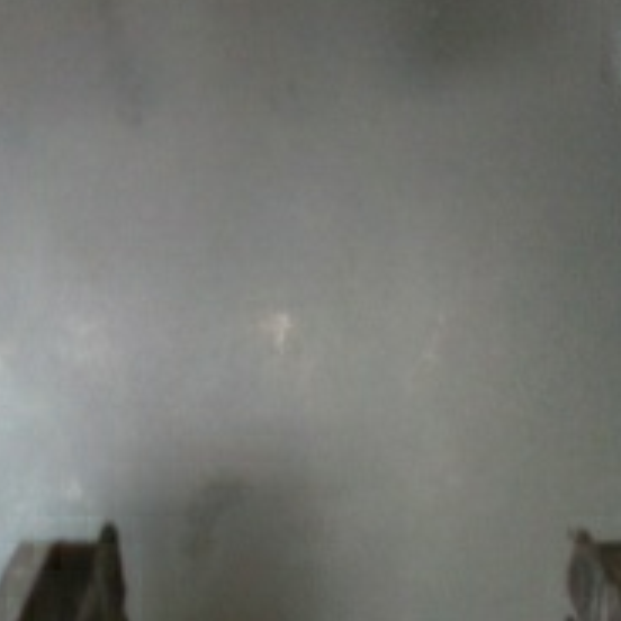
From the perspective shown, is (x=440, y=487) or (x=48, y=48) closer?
(x=48, y=48)

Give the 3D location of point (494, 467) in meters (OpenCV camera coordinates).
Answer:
(0.048, 0.023, 0.141)

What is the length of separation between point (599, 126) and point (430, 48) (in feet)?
0.129

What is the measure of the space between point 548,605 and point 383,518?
5.5cm

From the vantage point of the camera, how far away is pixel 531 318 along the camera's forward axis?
129 millimetres

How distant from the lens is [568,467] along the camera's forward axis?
14.3 centimetres

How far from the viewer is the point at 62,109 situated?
0.106 m

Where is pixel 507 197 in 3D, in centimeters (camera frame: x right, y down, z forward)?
(4.4, -1.4, 11.9)

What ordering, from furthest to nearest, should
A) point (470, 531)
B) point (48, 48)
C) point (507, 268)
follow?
point (470, 531)
point (507, 268)
point (48, 48)

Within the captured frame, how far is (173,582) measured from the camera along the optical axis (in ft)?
0.477

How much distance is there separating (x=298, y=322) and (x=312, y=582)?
0.157 ft

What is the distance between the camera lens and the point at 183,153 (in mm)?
111

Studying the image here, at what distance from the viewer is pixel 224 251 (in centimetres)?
11.8

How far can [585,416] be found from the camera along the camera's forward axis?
0.139 metres

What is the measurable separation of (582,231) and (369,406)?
5.4cm

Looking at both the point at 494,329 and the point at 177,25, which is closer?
the point at 177,25

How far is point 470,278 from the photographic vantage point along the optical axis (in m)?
0.124

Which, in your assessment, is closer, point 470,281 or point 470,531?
point 470,281

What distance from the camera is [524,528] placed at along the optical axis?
0.149m

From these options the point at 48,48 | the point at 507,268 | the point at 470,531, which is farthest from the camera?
the point at 470,531

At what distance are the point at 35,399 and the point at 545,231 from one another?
12.0 cm

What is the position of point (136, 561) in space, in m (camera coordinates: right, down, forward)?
(-0.046, 0.038, 0.142)
